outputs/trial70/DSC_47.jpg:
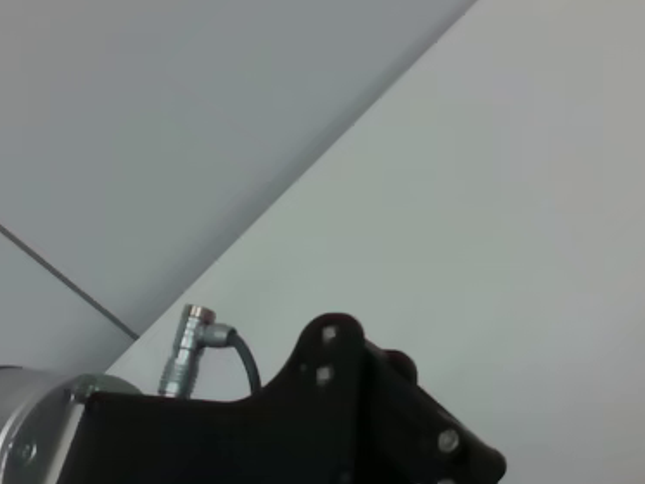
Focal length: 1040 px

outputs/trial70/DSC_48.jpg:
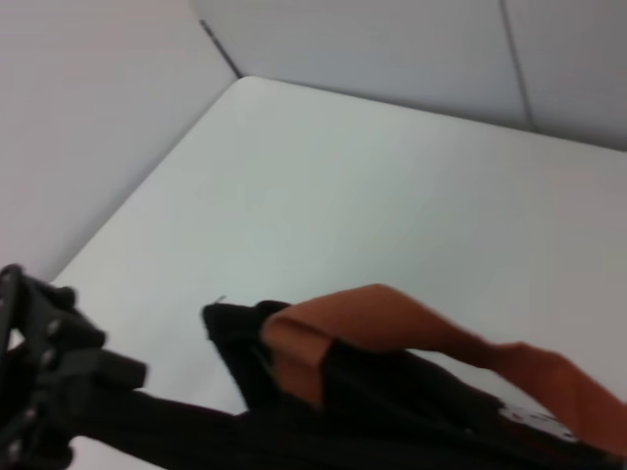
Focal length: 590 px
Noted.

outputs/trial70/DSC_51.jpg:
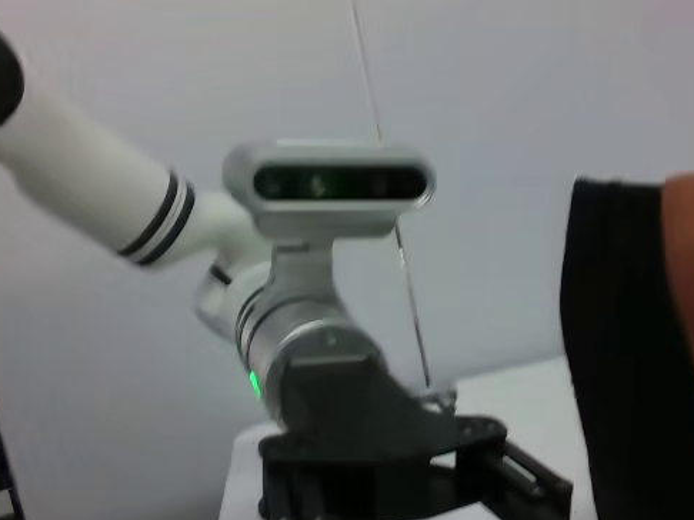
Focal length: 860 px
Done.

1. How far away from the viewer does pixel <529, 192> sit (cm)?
Approx. 83.7 centimeters
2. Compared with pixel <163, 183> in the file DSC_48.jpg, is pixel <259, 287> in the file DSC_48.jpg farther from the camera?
No
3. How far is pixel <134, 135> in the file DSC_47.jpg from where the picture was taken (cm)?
Approx. 68.9 centimeters
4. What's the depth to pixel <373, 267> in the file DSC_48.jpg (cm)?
Approx. 48.6 centimeters
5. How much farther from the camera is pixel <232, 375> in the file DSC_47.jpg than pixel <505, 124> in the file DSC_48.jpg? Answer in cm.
9.4 centimeters
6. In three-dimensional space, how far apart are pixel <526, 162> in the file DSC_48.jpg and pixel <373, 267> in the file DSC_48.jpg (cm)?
Approx. 14.9 centimeters
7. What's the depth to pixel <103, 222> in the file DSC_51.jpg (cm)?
Approx. 46.6 centimeters
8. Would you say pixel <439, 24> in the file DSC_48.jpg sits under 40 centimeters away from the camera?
No
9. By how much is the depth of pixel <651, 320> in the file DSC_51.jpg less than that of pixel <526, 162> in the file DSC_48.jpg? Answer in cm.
18.8 centimeters
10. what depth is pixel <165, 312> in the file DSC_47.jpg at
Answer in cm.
Approx. 75.3 centimeters
